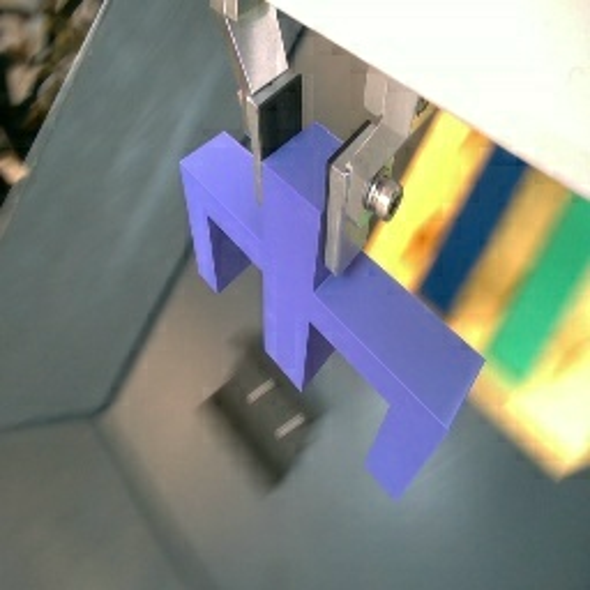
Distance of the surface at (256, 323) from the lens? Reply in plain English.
It's 19.0 inches away.
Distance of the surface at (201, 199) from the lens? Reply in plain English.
It's 7.5 inches away.
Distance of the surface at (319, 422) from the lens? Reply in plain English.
It's 17.1 inches away.
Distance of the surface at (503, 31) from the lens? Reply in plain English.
It's 2.4 inches away.
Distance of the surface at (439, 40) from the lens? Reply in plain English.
It's 2.7 inches away.
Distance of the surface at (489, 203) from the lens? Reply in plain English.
It's 12.9 inches away.
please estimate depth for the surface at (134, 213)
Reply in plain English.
That's 20.0 inches.
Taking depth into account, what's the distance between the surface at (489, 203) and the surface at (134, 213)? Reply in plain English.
Roughly 17.4 inches in a straight line.
